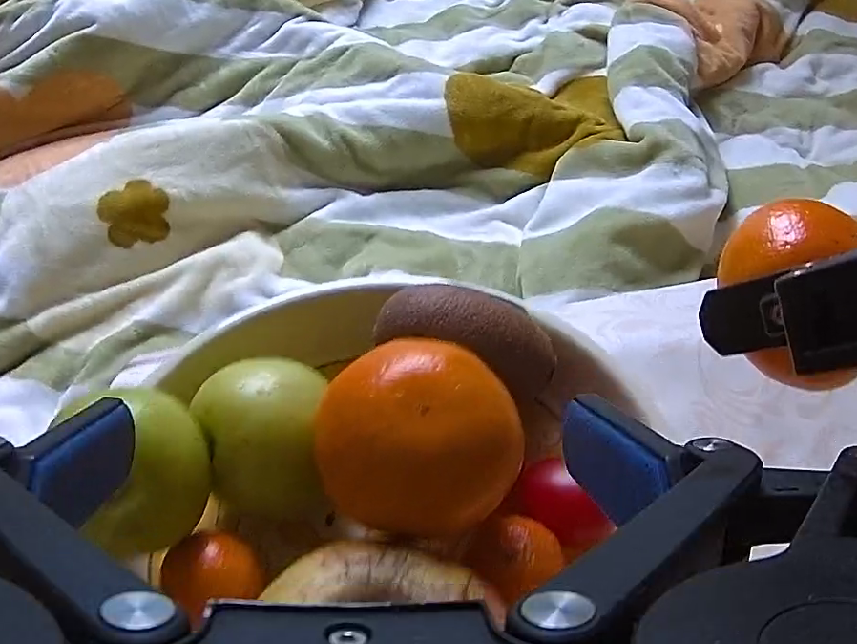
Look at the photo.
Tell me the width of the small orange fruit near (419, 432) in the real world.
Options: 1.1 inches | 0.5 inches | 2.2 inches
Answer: 2.2 inches
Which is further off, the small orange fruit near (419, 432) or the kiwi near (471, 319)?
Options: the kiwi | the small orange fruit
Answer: the kiwi
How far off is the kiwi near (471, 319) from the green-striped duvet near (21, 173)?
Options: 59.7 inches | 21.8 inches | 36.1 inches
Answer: 21.8 inches
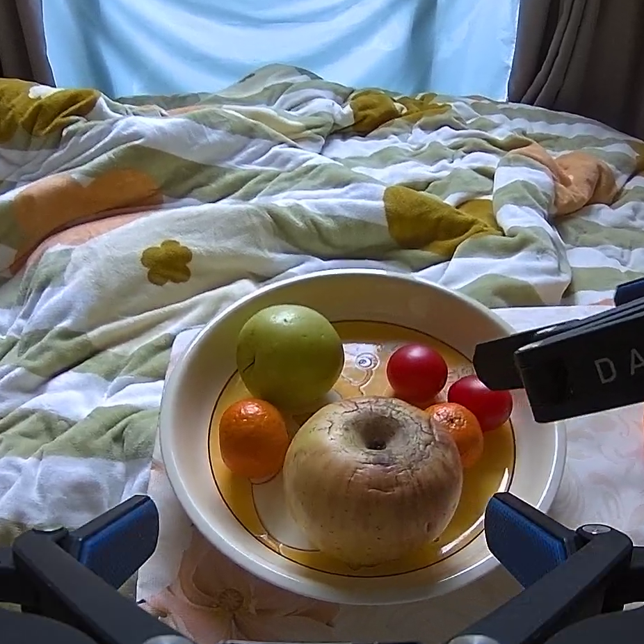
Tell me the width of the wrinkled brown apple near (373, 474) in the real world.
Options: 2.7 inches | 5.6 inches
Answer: 2.7 inches
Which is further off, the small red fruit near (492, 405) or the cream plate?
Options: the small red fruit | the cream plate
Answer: the cream plate
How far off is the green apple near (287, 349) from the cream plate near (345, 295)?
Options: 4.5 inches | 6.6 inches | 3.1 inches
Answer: 3.1 inches
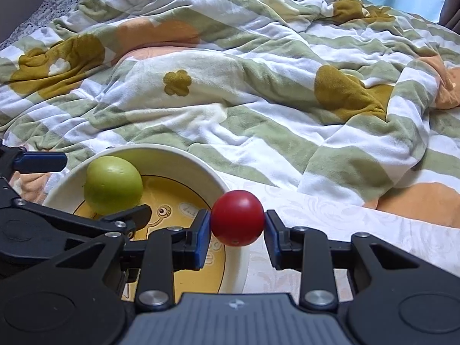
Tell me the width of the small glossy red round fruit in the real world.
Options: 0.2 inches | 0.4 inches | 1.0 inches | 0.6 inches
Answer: 1.0 inches
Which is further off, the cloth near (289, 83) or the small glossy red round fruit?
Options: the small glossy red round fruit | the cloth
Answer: the cloth
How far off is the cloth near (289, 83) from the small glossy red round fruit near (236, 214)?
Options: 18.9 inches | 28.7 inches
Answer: 18.9 inches
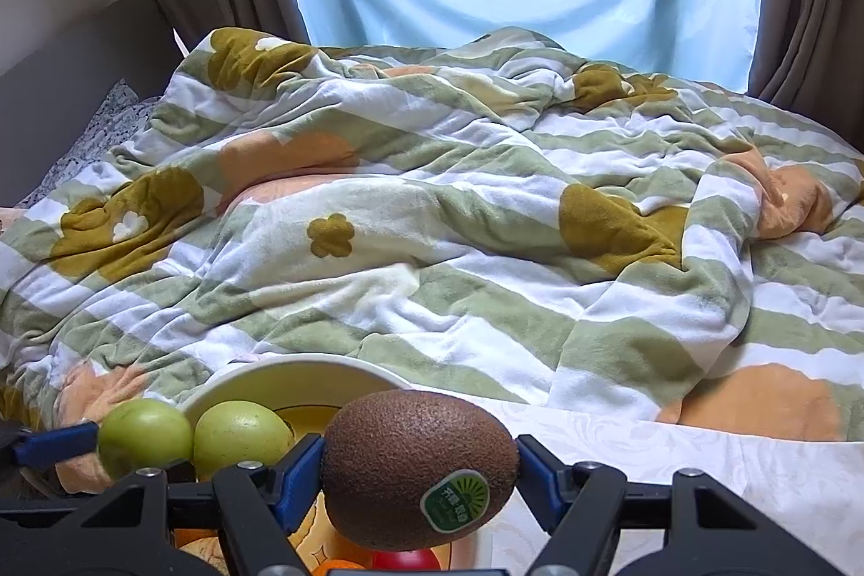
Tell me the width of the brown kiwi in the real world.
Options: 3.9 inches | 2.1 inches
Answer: 2.1 inches
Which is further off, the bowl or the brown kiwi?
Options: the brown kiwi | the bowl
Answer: the bowl
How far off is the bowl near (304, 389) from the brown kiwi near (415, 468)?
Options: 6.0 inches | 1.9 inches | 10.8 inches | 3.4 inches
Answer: 6.0 inches
